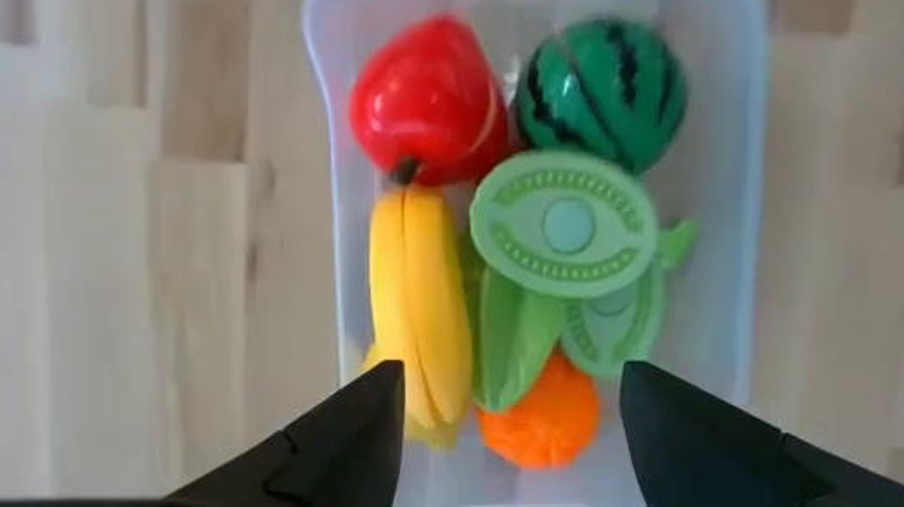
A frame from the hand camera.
Query: What's the actual width across the striped watermelon?
Result: 2.4 inches
Query: If you measured the yellow banana with a tape, what would you get along its longest side?
Result: 3.7 inches
Query: Looking at the yellow banana, how wide is it?
Result: 1.3 inches
Query: What does the red pepper measure across?
Result: 2.2 inches
Query: Which is closest to the camera between the striped watermelon and the orange?
Result: the striped watermelon
